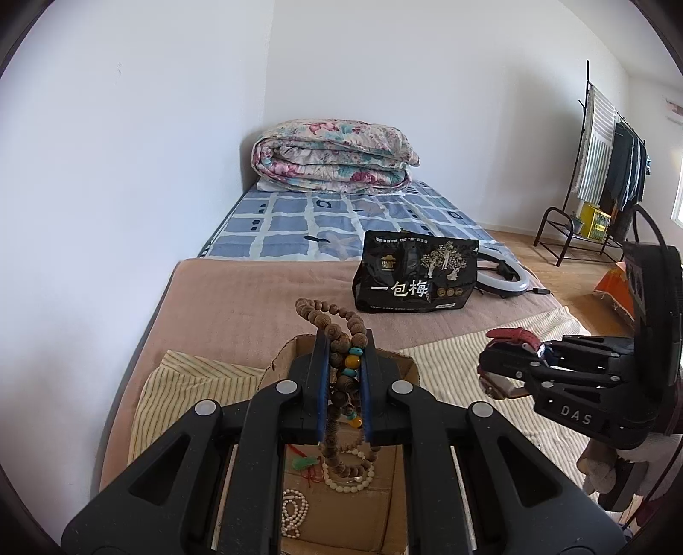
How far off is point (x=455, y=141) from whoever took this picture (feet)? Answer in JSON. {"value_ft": 4.9}
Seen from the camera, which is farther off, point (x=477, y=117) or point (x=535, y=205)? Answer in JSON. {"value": "point (x=535, y=205)"}
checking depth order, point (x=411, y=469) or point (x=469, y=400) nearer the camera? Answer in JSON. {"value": "point (x=411, y=469)"}
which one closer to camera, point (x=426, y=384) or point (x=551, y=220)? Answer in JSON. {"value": "point (x=426, y=384)"}
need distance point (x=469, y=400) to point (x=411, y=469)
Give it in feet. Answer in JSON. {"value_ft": 1.2}
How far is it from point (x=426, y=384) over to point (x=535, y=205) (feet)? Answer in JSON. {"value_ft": 7.4}
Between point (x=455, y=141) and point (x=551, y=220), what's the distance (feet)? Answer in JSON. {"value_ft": 3.8}
